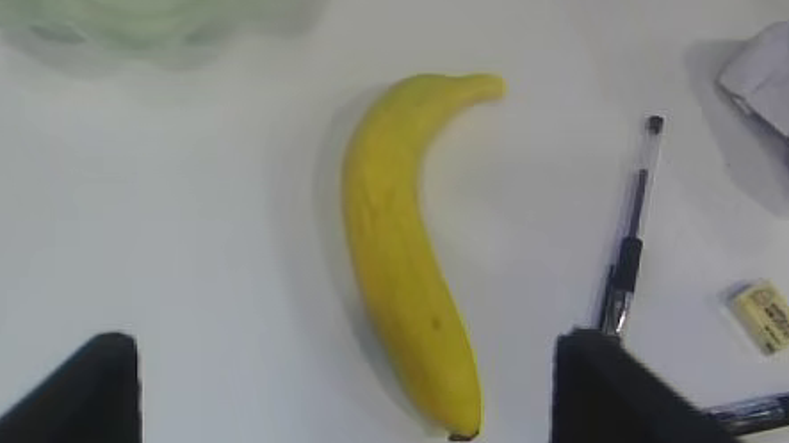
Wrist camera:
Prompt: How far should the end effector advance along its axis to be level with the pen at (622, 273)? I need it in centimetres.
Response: 29.6 centimetres or so.

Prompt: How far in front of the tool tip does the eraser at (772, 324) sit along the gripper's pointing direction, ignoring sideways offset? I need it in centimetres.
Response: 28.1 centimetres in the pointing direction.

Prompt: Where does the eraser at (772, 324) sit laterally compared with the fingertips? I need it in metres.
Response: It's 0.215 metres to the right.

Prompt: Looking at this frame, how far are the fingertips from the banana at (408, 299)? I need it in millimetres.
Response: It's 279 millimetres.

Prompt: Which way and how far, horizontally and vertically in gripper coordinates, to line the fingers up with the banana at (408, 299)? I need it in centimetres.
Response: Shift 3.1 centimetres to the right and 12.7 centimetres down.

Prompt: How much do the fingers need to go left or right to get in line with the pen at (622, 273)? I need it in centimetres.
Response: Looks like 14.3 centimetres to the right.

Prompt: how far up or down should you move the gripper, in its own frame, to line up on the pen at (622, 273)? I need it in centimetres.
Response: The gripper's vertical error to the pen at (622, 273), expressed in its own frame, is 14.0 centimetres down.

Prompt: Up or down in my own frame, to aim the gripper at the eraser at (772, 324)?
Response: To aim directly at the eraser at (772, 324), the end effector must shift, in its own frame, down.

